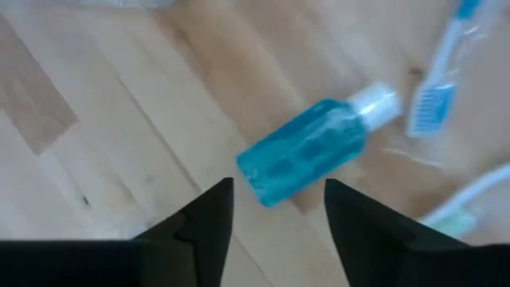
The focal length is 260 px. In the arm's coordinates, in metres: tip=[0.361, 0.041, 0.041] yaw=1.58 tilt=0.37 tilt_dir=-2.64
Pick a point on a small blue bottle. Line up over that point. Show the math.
Small blue bottle: pixel (317, 142)
Going straight down, the gripper lands at: (286, 177)
Offset right in the picture ~ 0.016 m
Offset up in the picture ~ 0.019 m
Picture right, in the arm's axes = (cos(yaw), sin(yaw)) = (cos(1.58), sin(1.58)) = (-0.009, 1.000)
Picture up, in the arm's axes = (-sin(yaw), cos(yaw)) = (-1.000, -0.009)
Move = offset right * picture right + offset up * picture up = 0.016 * (-0.009, 1.000) + 0.019 * (-1.000, -0.009) = (-0.019, 0.016) m
Goal = tip + move = (0.361, 0.041) + (-0.019, 0.016) = (0.342, 0.057) m
Distance to move = sqrt((-0.019)**2 + 0.016**2) = 0.025 m
Lined up before moving (within 0.02 m)? 0.025 >= 0.02, so no
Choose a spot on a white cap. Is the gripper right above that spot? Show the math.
White cap: pixel (376, 103)
Going straight down, the gripper lands at: (286, 177)
Offset right in the picture ~ 0.049 m
Offset up in the picture ~ 0.042 m
Picture right, in the arm's axes = (cos(yaw), sin(yaw)) = (cos(1.58), sin(1.58)) = (-0.009, 1.000)
Picture up, in the arm's axes = (-sin(yaw), cos(yaw)) = (-1.000, -0.009)
Move = offset right * picture right + offset up * picture up = 0.049 * (-0.009, 1.000) + 0.042 * (-1.000, -0.009) = (-0.042, 0.049) m
Goal = tip + move = (0.361, 0.041) + (-0.042, 0.049) = (0.319, 0.090) m
Distance to move = sqrt((-0.042)**2 + 0.049**2) = 0.065 m
Lined up (within 0.02 m)? 0.065 >= 0.02, so no
